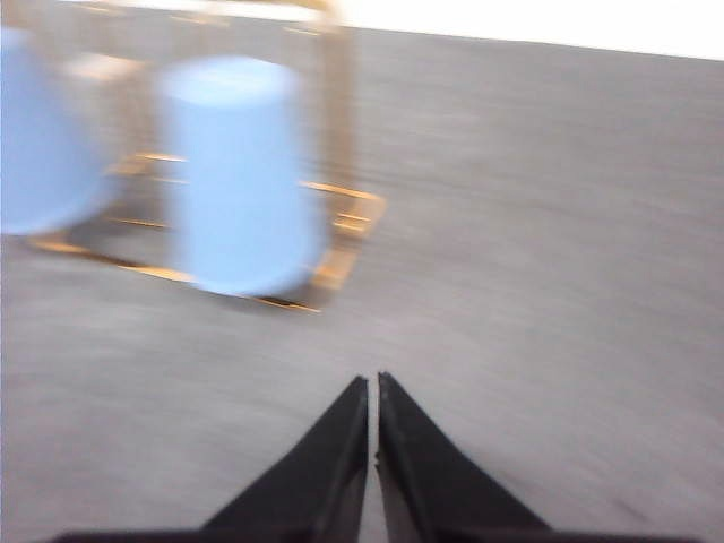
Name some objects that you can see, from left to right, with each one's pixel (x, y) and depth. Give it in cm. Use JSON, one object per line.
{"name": "light blue cup", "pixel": [52, 178], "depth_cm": 31.9}
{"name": "light blue cup", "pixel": [242, 215], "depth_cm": 26.0}

